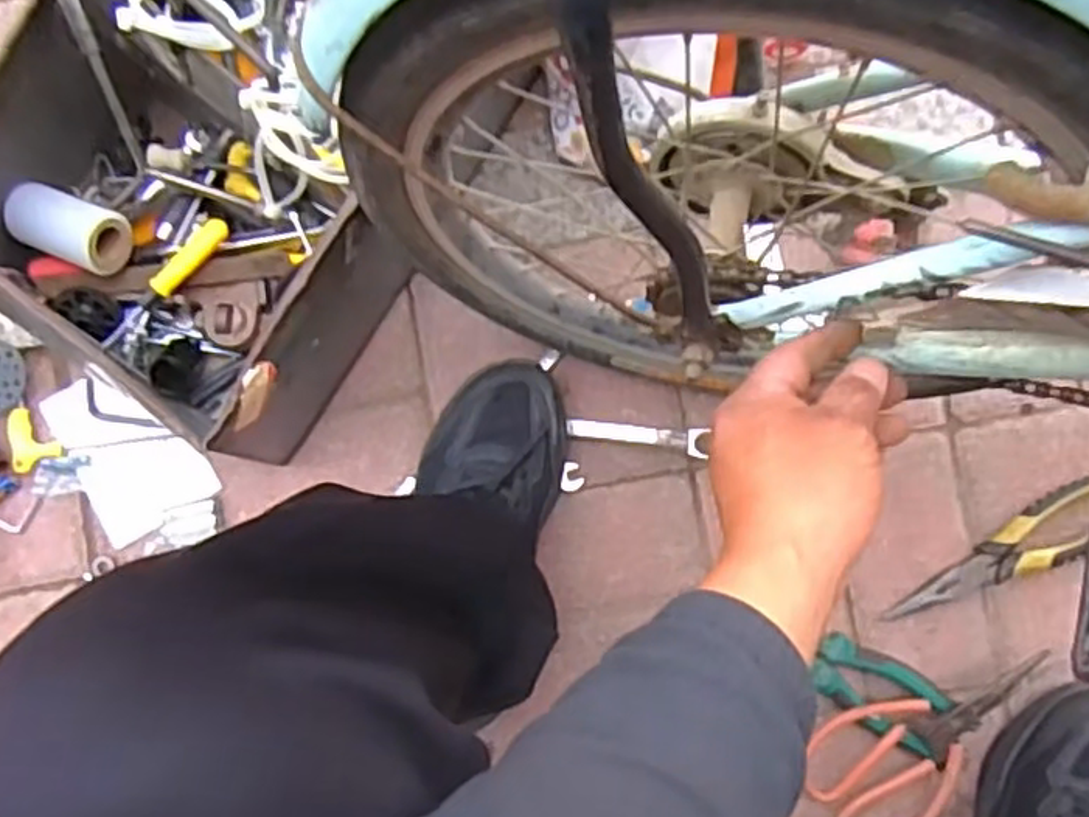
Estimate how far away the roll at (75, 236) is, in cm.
71.1
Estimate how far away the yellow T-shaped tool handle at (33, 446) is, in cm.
77.6
